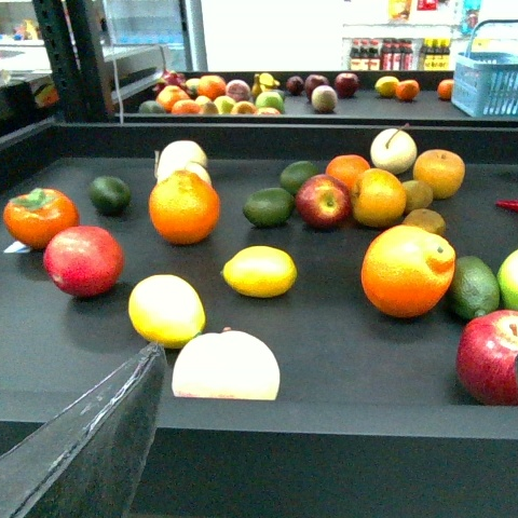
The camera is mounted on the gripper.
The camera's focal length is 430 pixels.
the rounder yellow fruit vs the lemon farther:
The lemon
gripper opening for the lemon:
59 millimeters
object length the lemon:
89 millimeters
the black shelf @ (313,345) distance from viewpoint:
434 millimeters
